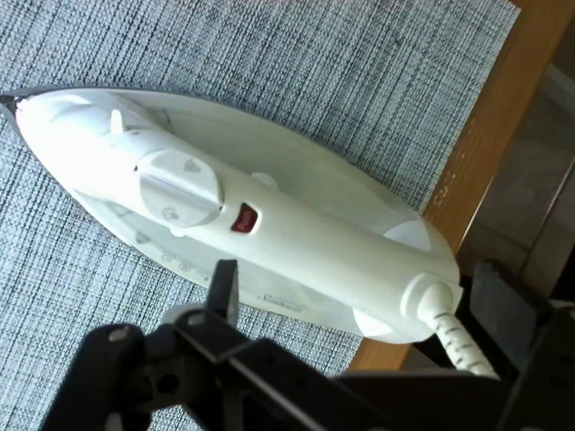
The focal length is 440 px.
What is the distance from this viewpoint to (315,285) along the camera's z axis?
18.8cm

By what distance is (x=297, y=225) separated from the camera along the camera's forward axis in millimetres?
177

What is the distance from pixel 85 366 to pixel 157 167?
0.086 metres

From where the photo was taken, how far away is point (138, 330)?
0.352 ft

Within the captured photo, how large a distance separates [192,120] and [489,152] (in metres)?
0.231

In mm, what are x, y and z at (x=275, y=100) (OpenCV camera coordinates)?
(-8, -75, 287)

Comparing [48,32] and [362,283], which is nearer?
[362,283]

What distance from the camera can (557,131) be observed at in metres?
1.157

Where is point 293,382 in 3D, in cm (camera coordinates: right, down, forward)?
(0.1, 3.2, 8.5)

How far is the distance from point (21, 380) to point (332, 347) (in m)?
0.205

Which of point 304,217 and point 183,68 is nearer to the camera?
point 304,217

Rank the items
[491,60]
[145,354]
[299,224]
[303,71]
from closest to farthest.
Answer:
[145,354], [299,224], [303,71], [491,60]

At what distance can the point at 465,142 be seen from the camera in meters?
0.335

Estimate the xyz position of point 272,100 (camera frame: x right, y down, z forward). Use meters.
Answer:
(-0.010, -0.075, 0.286)

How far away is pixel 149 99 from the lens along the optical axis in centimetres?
23.4

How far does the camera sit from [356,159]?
1.017 feet

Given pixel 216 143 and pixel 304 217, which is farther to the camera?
pixel 216 143

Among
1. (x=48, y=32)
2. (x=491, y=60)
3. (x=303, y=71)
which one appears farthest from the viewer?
(x=491, y=60)

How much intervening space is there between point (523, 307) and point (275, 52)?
0.215 m

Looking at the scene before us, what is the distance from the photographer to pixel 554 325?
0.365 feet

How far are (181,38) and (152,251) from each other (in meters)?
0.129

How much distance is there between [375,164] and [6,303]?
0.831 ft

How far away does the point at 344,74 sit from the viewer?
0.978 feet
